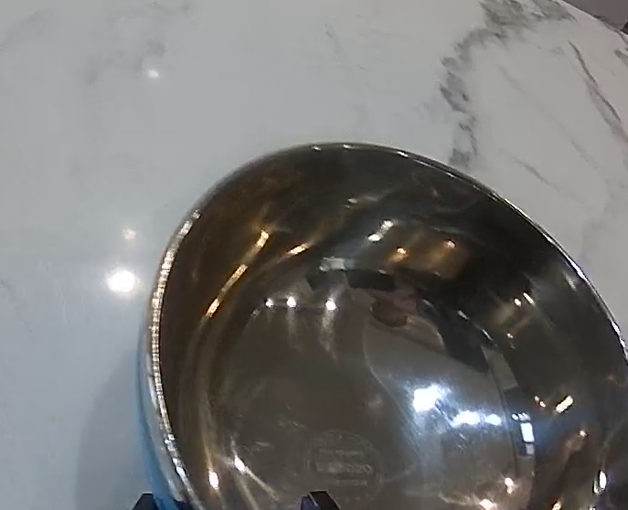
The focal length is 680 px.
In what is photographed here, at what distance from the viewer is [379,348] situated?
171mm

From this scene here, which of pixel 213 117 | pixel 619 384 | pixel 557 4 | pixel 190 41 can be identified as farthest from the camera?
pixel 557 4

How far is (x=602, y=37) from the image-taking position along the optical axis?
51.9 centimetres

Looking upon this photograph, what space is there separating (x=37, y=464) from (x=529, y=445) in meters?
0.130

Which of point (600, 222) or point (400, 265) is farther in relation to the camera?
point (600, 222)

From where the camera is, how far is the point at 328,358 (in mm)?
165

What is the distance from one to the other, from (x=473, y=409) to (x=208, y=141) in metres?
0.143

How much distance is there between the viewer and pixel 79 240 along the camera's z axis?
0.680 feet

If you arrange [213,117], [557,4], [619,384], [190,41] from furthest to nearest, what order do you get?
1. [557,4]
2. [190,41]
3. [213,117]
4. [619,384]

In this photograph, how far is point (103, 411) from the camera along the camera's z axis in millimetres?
177

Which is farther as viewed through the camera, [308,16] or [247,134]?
[308,16]

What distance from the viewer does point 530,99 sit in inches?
15.13

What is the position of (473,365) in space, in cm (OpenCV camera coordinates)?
(4.2, 2.8, 17.6)

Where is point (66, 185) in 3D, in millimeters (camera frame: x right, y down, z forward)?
(-82, -25, 218)

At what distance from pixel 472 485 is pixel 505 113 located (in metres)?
0.247

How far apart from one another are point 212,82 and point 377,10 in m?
0.142

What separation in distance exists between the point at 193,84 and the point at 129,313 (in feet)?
0.379

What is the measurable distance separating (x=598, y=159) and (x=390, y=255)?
257 mm

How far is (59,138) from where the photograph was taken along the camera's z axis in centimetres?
22.9

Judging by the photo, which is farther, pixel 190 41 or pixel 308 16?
pixel 308 16

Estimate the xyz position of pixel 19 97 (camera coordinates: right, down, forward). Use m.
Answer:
(-0.108, -0.062, 0.234)

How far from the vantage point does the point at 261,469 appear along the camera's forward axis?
0.148 m

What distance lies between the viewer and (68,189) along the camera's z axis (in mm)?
218
